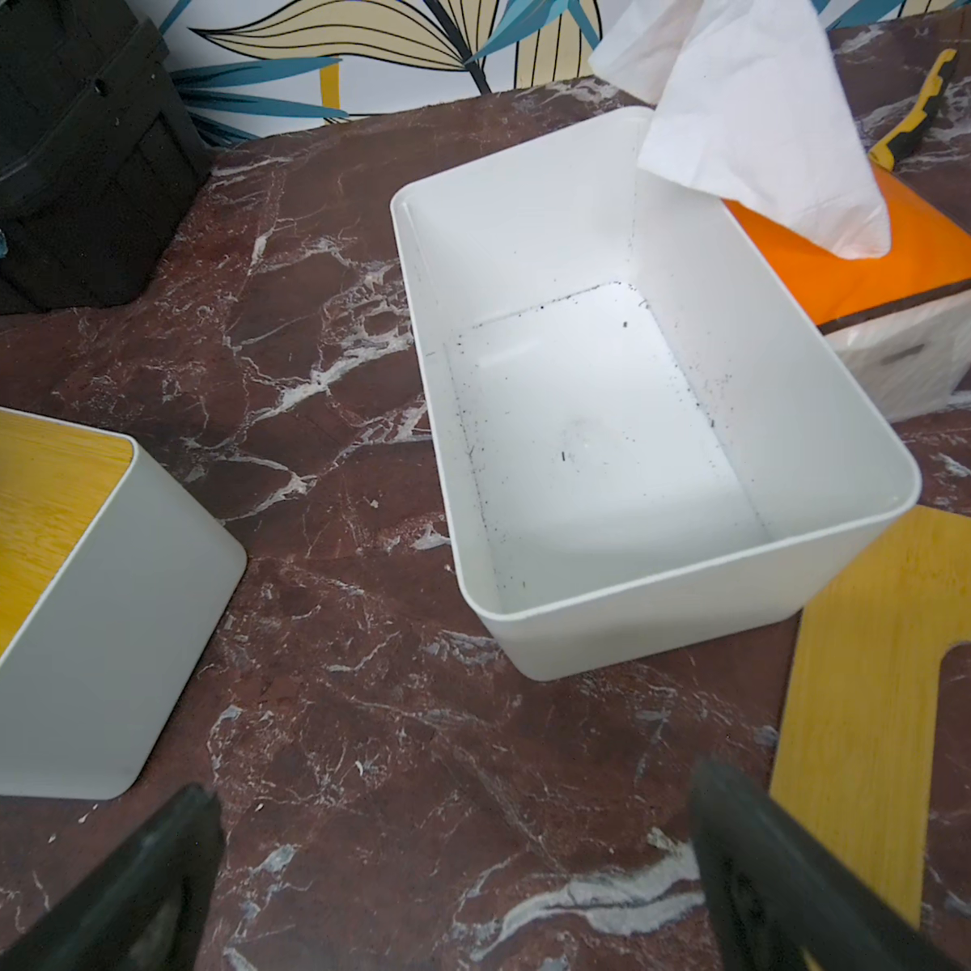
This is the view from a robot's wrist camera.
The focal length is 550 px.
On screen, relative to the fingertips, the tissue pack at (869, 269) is higher.
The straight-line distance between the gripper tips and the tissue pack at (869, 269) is 8.7 inches.
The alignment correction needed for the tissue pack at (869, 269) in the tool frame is 5.9 inches to the right and 2.5 inches up.
